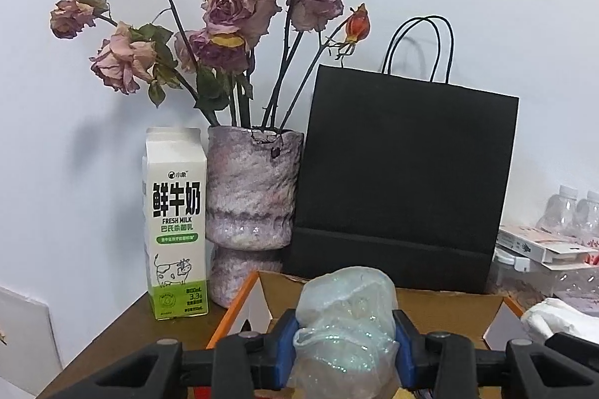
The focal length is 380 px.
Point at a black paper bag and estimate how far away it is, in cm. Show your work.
Location: (402, 178)
Opposite edges: (300, 162), (504, 197)
Span in pixels = √((504 − 300)² + (197 − 162)²) = 207 px
Physical span ≈ 24.9 cm
Depth = focal length × physical span ÷ span in pixels = 380 × 24.9 ÷ 207 = 45.7 cm
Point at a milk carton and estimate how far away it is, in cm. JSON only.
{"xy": [176, 238], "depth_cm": 40.3}
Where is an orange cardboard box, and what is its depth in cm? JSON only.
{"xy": [234, 319], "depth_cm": 33.3}
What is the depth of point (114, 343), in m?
0.346
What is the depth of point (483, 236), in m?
0.439
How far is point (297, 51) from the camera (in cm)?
49.7
